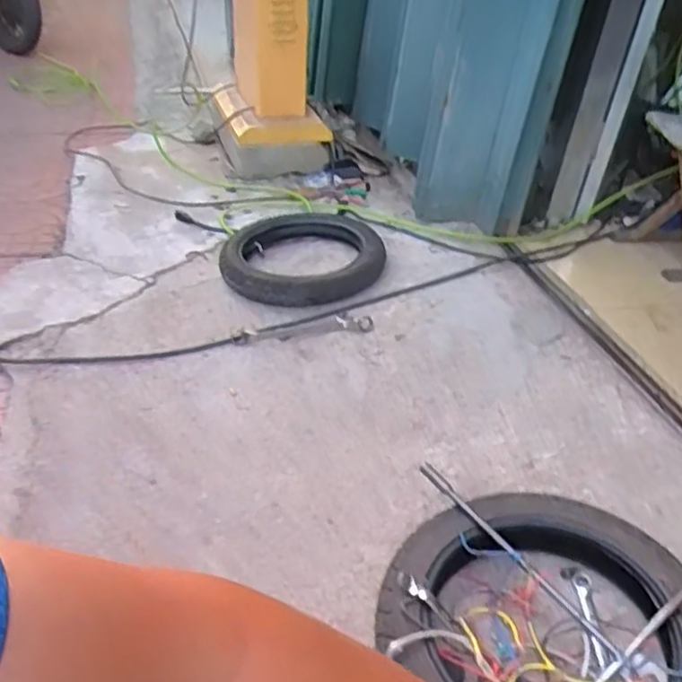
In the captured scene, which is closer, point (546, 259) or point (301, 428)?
point (301, 428)

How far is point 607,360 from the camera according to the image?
3.871 ft

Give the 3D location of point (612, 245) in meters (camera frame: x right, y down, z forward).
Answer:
(0.626, -0.220, 1.586)

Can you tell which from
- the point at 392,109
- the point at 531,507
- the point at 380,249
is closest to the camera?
the point at 531,507

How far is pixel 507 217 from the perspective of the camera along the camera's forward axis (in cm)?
155.8

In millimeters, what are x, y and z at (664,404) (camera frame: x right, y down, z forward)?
(514, 100, 1093)

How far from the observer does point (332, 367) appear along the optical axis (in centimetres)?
117.5

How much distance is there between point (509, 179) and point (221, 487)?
3.199 feet

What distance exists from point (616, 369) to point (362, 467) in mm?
486

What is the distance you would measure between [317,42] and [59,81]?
3.063ft

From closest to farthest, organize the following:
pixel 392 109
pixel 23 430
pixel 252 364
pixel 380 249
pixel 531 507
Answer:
pixel 531 507 < pixel 23 430 < pixel 252 364 < pixel 380 249 < pixel 392 109

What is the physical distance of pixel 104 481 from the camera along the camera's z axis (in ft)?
3.124

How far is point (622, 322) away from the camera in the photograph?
1.279m

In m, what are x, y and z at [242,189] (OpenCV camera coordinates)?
(-0.258, -0.397, 1.807)

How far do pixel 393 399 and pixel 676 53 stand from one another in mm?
1609

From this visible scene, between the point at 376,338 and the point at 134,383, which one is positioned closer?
the point at 134,383

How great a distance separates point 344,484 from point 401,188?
1255mm

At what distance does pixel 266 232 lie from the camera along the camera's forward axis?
59.33 inches

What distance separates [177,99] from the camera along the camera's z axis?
2.184 m

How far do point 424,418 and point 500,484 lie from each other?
0.545 feet

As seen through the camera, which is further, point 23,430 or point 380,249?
point 380,249

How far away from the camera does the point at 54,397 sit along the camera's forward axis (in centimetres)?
108.0

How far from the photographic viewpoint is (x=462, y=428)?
1055 millimetres
